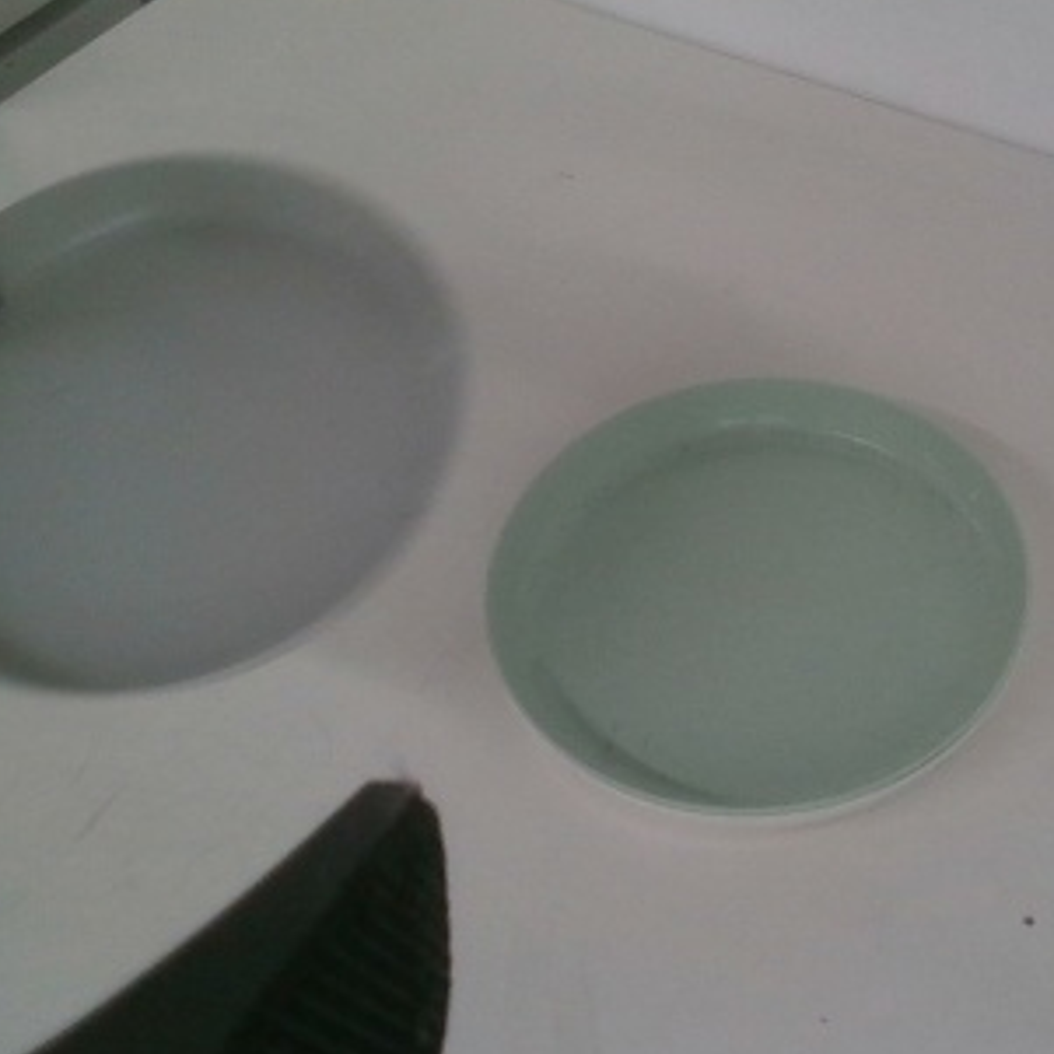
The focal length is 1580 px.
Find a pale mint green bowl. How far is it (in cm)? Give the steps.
Pixel: (754, 583)
Edges: (491, 597), (1024, 597)
Apparent span = 1024 - 491 = 533 px
Physical span ≈ 18.3 cm
Depth = focal length · physical span / apparent span = 1580 · 18.3 / 533 = 54.2 cm
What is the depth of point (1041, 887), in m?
0.472
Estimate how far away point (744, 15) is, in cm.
76.5
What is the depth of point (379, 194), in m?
0.728
